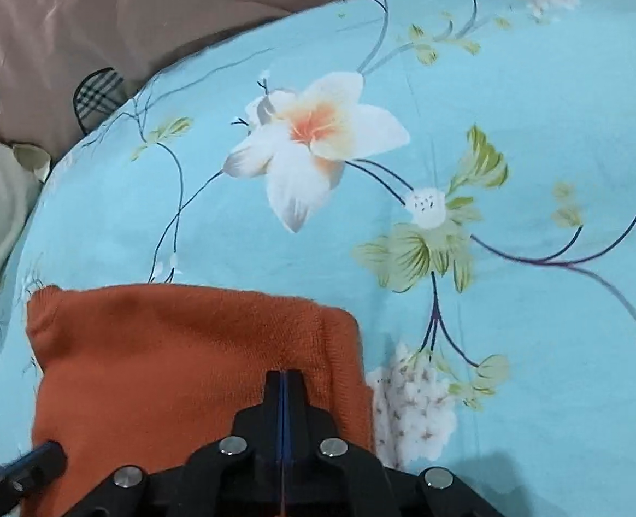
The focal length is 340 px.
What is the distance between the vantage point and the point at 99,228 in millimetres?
240

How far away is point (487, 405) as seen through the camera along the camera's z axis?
98mm

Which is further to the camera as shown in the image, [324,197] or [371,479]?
[324,197]

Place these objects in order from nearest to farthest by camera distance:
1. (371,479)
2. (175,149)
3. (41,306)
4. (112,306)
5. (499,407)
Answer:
(371,479), (499,407), (112,306), (41,306), (175,149)

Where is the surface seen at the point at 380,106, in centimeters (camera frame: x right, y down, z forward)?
(3.6, -8.5, 17.2)

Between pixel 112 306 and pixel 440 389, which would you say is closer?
pixel 440 389

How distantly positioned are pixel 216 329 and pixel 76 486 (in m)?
0.135

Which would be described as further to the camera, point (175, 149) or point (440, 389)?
point (175, 149)

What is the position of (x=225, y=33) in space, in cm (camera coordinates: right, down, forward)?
(-8.0, -21.8, 26.0)

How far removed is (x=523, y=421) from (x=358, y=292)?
8.3cm

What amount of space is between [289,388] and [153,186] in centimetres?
19.3

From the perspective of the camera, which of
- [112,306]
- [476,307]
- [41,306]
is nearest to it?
[476,307]

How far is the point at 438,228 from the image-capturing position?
13.6 centimetres

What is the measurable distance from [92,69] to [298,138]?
303 mm

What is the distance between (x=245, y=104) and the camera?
0.717 ft

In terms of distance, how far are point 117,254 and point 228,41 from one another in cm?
21.4

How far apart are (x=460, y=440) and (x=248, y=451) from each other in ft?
0.240

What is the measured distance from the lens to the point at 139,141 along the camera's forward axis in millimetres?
267

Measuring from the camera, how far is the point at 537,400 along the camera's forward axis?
0.090 meters

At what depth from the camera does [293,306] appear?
0.406 ft

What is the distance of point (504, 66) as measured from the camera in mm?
149

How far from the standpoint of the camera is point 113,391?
0.456 feet

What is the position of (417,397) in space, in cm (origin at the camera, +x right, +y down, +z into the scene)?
(3.7, 4.9, 11.0)
